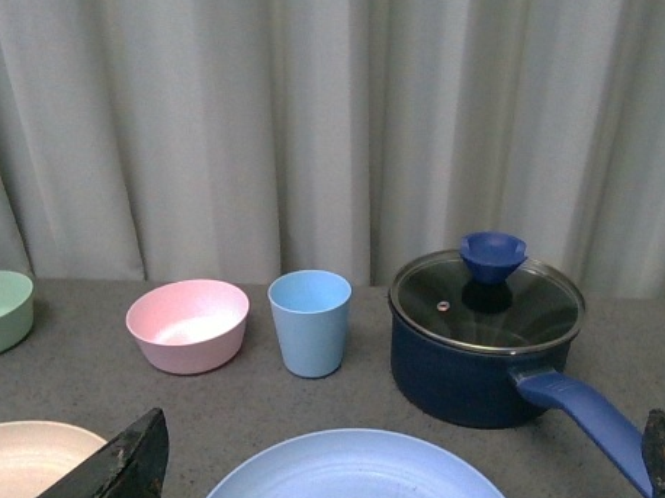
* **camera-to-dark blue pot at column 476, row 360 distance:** 17.6 in.
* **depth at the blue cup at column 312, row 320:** 20.2 in.
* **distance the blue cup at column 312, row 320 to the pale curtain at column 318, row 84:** 10.3 in.
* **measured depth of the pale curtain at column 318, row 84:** 24.6 in.
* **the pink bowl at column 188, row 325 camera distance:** 24.5 in.
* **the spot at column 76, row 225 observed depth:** 26.9 in.
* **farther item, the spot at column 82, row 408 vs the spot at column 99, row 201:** The spot at column 99, row 201.
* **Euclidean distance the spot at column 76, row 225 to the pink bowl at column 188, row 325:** 7.5 in.
